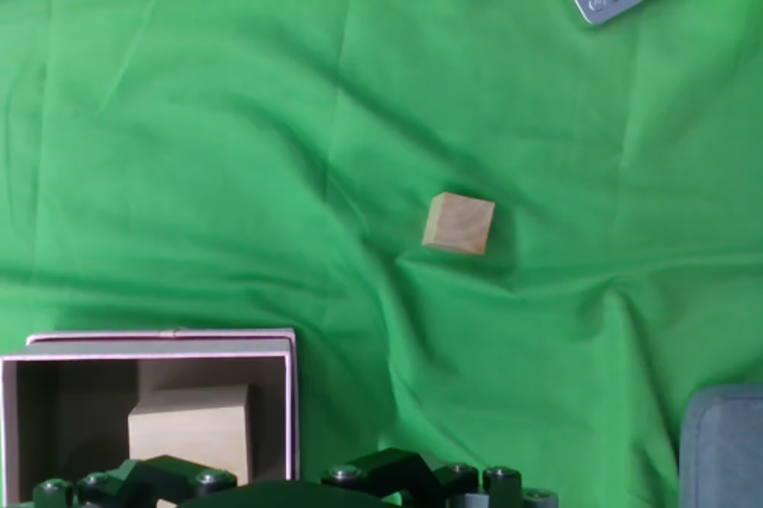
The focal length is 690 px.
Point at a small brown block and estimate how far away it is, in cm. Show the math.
Position in the image: (460, 215)
Edge pixels: (428, 217), (487, 230)
Size in the image = √((487 - 428)² + (230 - 217)²) = 60 px
True size ≈ 3.5 cm
Depth = focal length · true size / size in the image = 690 · 3.5 / 60 = 40.2 cm
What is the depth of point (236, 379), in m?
0.421
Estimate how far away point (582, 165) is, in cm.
42.7
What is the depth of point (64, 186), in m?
0.423
